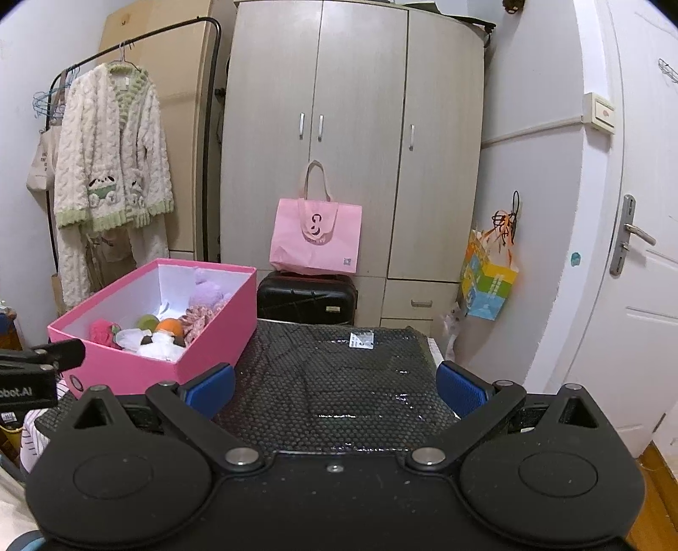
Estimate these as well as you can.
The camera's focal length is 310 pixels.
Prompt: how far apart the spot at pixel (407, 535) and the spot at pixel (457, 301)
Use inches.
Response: About 56.3 inches.

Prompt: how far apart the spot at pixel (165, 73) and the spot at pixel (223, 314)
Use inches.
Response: About 54.2 inches.

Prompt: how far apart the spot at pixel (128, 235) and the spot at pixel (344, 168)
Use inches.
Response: About 38.2 inches.

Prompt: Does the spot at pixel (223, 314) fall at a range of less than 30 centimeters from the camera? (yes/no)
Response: No.

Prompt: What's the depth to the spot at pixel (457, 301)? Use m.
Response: It's 1.357 meters away.

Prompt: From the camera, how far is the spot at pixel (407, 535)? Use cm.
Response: Its depth is about 3.5 centimeters.

